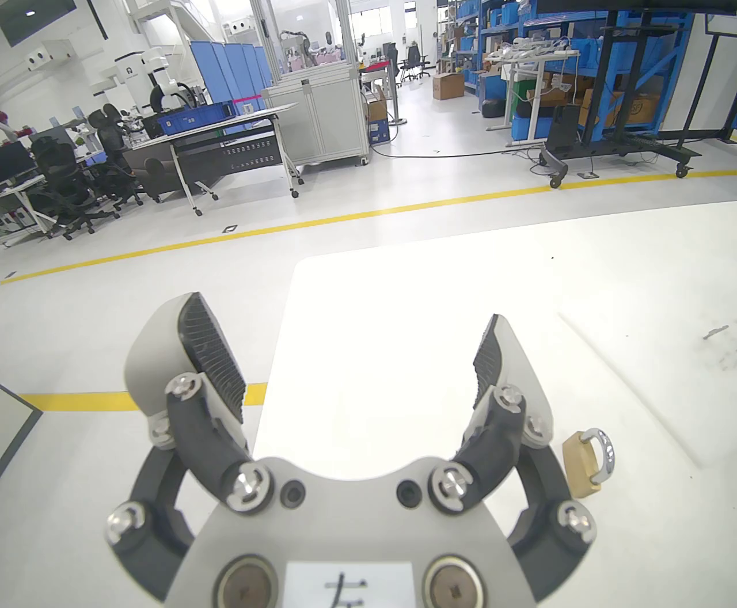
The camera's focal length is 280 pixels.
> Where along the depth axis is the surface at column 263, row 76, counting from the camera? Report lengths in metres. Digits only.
6.00
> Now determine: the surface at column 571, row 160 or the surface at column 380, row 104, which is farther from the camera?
surface at column 380, row 104
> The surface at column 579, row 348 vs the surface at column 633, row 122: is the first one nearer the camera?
yes
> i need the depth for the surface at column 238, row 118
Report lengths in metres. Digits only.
2.25
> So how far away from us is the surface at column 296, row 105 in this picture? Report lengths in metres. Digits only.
2.48
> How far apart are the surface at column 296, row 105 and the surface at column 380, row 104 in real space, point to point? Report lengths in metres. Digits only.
1.26
